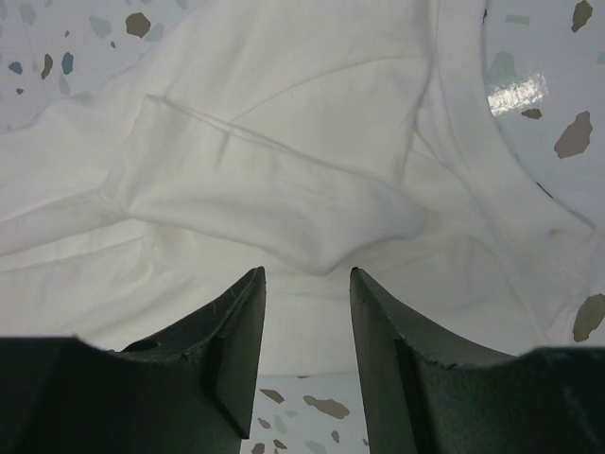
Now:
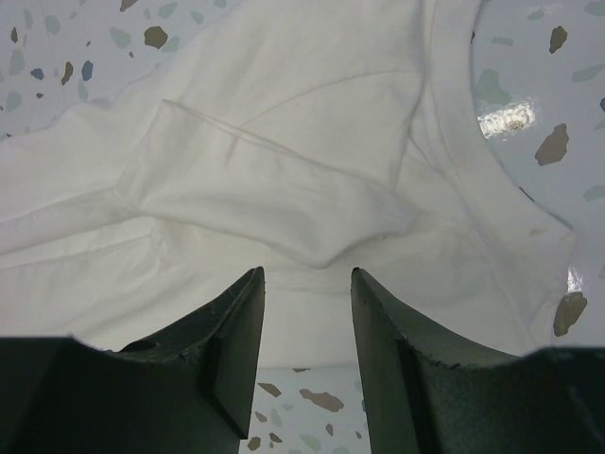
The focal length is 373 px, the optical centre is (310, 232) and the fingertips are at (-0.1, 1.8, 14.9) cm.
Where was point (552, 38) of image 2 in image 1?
[575, 14]
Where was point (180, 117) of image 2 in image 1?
[166, 113]
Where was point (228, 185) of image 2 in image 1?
[220, 186]
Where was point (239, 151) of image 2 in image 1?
[231, 149]
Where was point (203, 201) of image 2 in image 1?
[194, 204]
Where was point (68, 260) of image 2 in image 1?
[59, 265]
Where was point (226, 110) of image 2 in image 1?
[215, 104]
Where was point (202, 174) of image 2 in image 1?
[192, 174]
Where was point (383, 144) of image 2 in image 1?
[386, 138]
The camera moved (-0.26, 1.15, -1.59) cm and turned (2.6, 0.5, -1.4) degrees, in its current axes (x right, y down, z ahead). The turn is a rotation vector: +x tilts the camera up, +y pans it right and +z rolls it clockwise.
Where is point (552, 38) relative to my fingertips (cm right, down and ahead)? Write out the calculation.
Same point in image 1: (575, 14)
Lens distortion: small
Without the rotation = (575, 14) rotated by (-2.6, -0.5, 1.4) degrees = (569, 44)
Disparity in x = 569 - 552 = 17 px
Pixels from centre = 569 - 310 = 259 px
Depth = (focal length × move right - pixels from centre × move ahead) / disparity = (373 × (-0.26) - 259 × (-1.59)) / 17 = (-96.98 - (-411.81)) / 17 = 314.83 / 17 = 18.5 cm
Right of the camera ≈ 12.2 cm
Down from the camera ≈ -9.8 cm
From the fingertips = (right, down, depth) - fingertips = (12.2, -9.8, 18.5) - (-0.1, 1.8, 14.9) = (12.3, -11.6, 3.6) cm
Would the fingertips close on that exact spot? no
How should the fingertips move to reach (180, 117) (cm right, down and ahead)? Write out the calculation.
Same point in image 1: (166, 113)
Lens distortion: small
Without the rotation = (166, 113) rotated by (-2.6, -0.5, 1.4) degrees = (167, 128)
Disparity in x = 167 - 180 = -13 px
Pixels from centre = 167 - 310 = -143 px
Depth = (focal length × move right - pixels from centre × move ahead) / disparity = (373 × (-0.26) - (-143) × (-1.59)) / (-13) = (-96.98 - 227.37) / (-13) = -324.35 / (-13) = 25.0 cm
Right of the camera = (x - centre x) × depth / focal length = (180 - 310) × 25.0 / 373 = -8.7 cm
Down from the camera = (y - centre y) × depth / focal length = (117 - 232) × 25.0 / 373 = -7.7 cm
From the fingertips = (right, down, depth) - fingertips = (-8.7, -7.7, 25.0) - (-0.1, 1.8, 14.9) = (-8.6, -9.5, 10.1) cm
Would the fingertips close on that exact spot? no
